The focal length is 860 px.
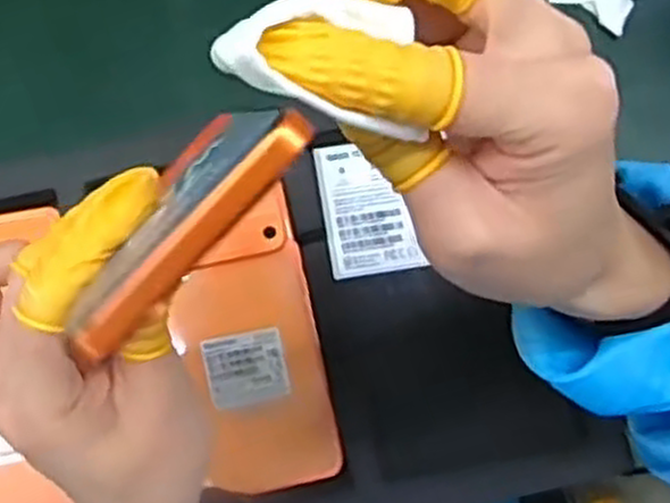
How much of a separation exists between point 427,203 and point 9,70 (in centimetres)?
33.6

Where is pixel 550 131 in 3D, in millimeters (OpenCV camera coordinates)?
(53, -30, 218)

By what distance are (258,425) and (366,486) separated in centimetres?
6.1

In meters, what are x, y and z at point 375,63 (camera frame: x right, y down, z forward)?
(0.009, -0.043, 0.201)

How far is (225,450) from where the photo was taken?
0.42 meters

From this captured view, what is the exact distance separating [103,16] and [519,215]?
33.8 centimetres

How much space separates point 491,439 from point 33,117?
300 millimetres

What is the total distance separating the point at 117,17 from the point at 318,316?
0.21 m

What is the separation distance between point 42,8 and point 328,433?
28.8 cm

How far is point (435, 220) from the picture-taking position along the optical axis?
0.764 ft

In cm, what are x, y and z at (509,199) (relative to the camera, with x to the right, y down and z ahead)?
(4.6, -1.4, 23.4)

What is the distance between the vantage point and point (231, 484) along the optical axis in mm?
411

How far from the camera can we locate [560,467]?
431mm

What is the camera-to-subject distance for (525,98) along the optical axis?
0.707 ft

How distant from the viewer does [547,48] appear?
8.91 inches

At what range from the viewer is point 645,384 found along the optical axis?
0.956 feet

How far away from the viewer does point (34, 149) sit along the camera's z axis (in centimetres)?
46.5

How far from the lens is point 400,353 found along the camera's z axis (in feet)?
1.46
